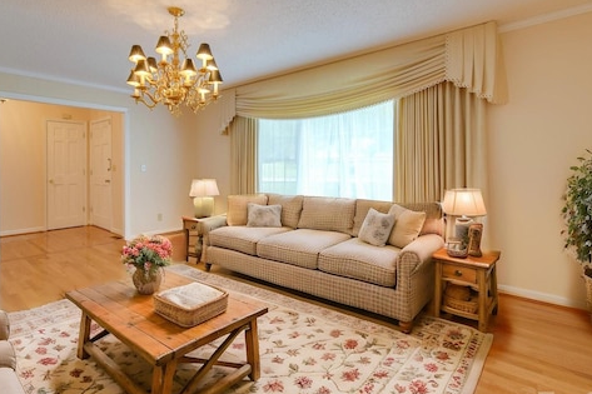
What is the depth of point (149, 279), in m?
2.150
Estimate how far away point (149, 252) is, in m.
2.111
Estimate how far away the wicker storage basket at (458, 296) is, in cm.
264.5
